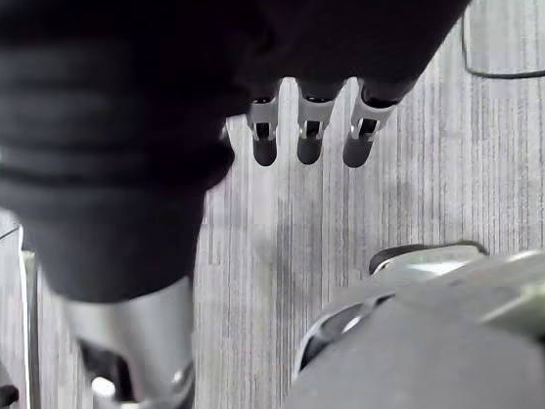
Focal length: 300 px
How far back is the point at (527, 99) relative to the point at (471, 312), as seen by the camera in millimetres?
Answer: about 409mm
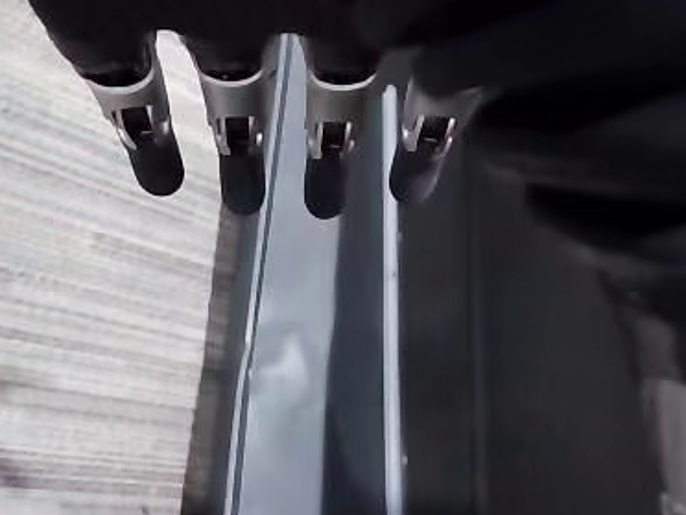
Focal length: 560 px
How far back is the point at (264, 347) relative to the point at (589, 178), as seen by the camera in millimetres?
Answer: about 479mm
